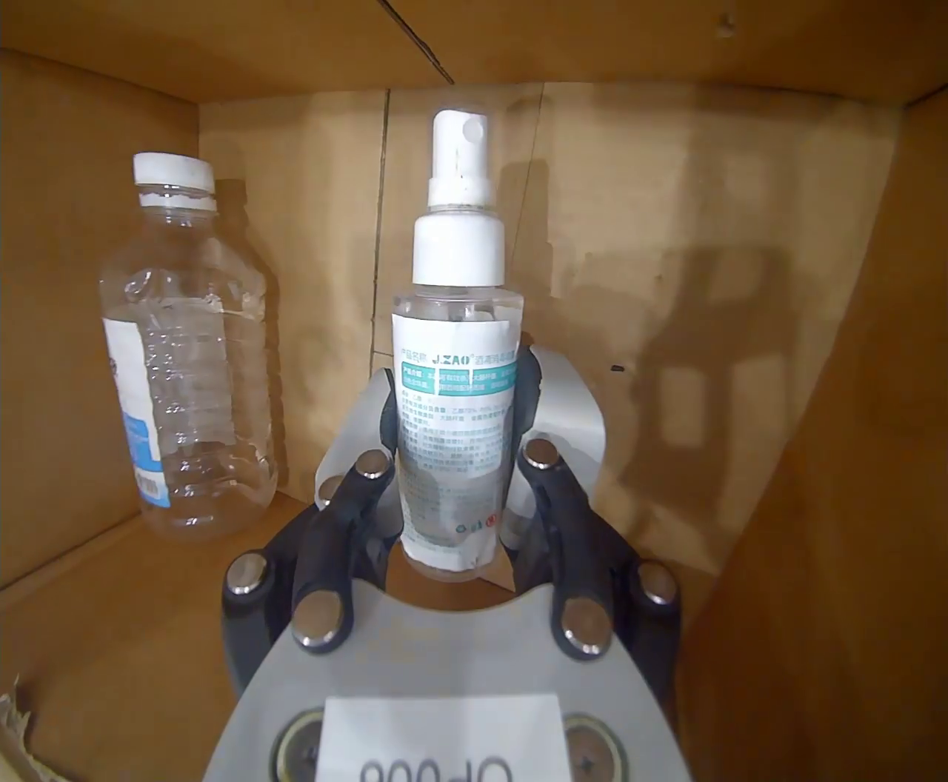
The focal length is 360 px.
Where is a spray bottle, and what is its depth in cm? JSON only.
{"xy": [455, 329], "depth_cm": 8.7}
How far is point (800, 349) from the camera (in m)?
0.10
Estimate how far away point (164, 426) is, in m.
0.16
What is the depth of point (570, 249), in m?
0.12
